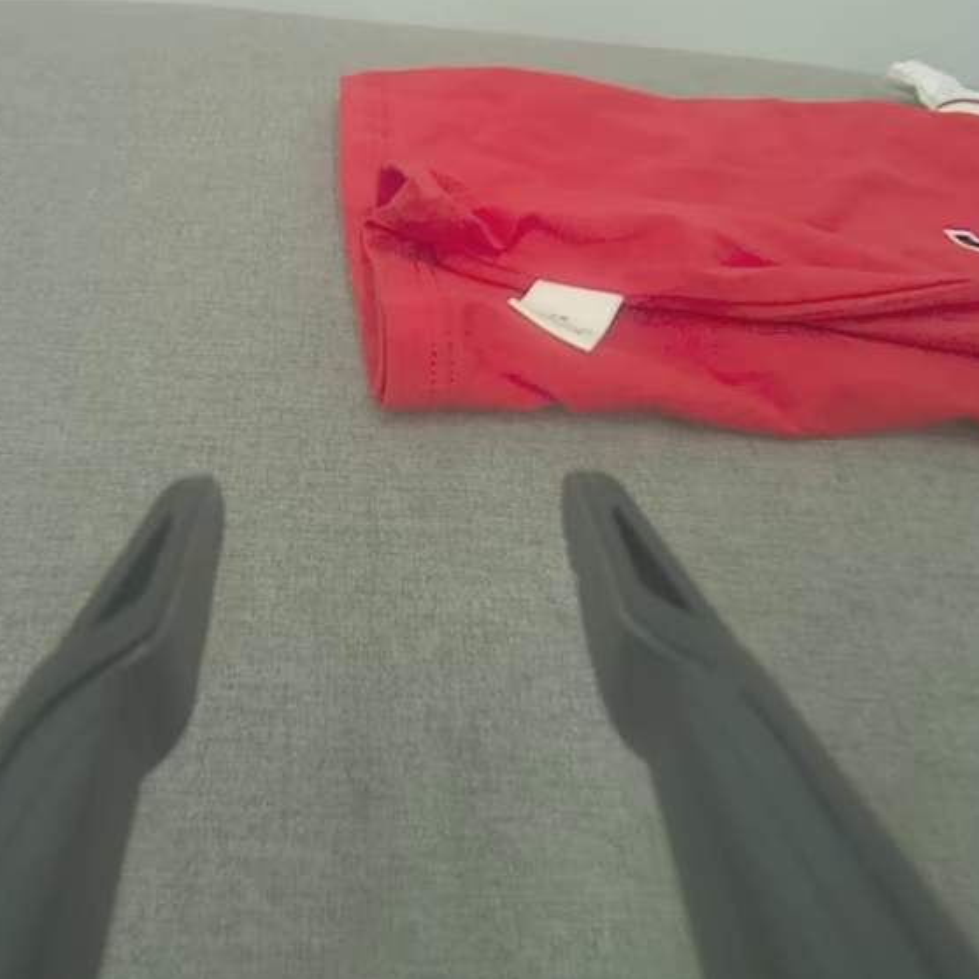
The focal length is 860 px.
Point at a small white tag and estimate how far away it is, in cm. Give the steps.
Position in the image: (569, 313)
Edges: (531, 287), (608, 326)
Size in the image = √((608 - 531)² + (326 - 287)²) = 86 px
Real size ≈ 2.4 cm
Distance from the camera = focal length · real size / size in the image = 860 · 2.4 / 86 = 24.0 cm
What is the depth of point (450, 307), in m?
0.228
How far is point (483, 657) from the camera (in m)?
0.190
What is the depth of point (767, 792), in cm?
6.4
